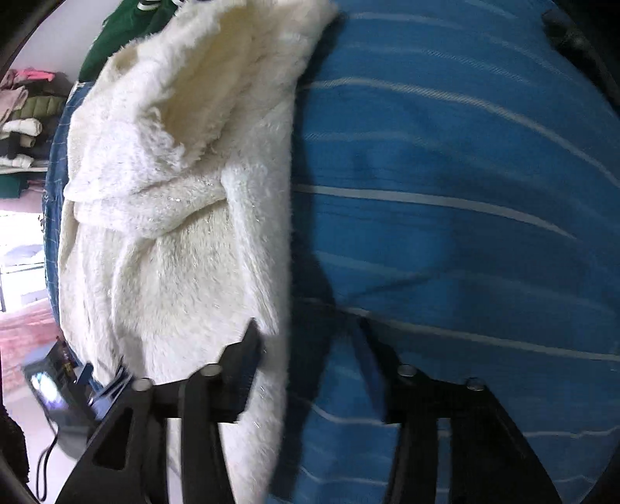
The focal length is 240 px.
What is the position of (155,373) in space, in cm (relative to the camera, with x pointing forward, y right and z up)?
(12.9, -11.1, -7.7)

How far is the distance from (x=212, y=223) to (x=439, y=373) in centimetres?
13.0

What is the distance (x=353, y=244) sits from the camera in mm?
98

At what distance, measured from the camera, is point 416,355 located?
0.09 meters

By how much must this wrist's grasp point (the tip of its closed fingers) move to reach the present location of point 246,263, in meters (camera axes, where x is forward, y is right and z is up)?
(-0.035, -0.027, 0.037)

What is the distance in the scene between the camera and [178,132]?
71 mm

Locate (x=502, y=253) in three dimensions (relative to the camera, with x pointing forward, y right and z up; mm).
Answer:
(73, 77, 4)

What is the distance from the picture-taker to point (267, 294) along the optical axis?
3.70 inches

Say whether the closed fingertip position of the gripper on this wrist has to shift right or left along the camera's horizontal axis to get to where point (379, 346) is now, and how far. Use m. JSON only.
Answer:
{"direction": "right", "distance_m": 0.025}

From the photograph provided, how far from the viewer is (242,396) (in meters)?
0.07

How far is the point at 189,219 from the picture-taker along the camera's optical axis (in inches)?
4.50

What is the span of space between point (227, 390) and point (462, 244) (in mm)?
99

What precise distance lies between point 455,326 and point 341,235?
6.3cm

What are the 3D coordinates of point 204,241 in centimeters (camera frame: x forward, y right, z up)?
(11.4, -5.5, 1.2)

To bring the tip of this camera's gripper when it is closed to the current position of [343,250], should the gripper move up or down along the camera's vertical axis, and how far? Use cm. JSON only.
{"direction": "up", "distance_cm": 4.2}

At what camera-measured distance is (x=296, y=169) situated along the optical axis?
0.10 metres

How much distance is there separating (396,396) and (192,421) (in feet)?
0.19

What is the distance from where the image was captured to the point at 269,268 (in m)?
0.09

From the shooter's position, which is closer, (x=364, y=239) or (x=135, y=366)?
(x=364, y=239)

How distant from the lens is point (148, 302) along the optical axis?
130 mm

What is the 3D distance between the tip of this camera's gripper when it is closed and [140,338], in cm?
12.6

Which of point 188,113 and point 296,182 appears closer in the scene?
point 188,113

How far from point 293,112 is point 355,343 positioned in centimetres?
10.9

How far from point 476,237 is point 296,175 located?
0.08m
